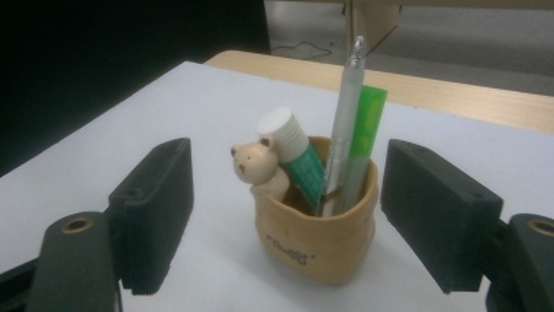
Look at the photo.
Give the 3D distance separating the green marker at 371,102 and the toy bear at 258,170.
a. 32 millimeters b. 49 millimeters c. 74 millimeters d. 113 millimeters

c

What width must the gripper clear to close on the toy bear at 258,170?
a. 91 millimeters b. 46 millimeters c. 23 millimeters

c

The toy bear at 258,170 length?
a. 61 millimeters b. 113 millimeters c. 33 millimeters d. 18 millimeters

c

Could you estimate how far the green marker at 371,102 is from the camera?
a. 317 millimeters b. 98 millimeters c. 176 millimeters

c

